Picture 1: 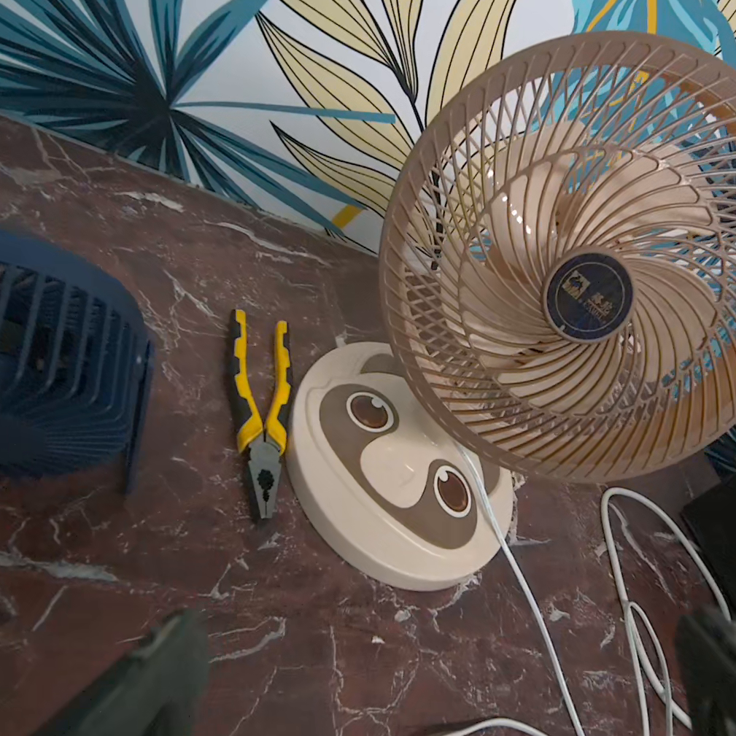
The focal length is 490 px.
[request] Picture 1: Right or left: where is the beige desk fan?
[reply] right
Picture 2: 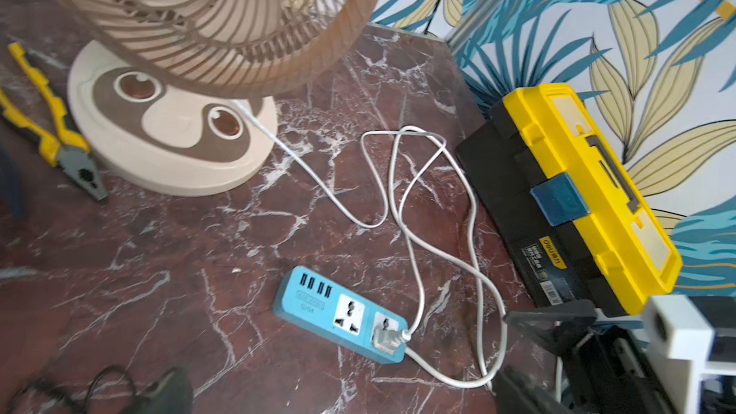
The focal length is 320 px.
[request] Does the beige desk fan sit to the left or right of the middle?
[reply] left
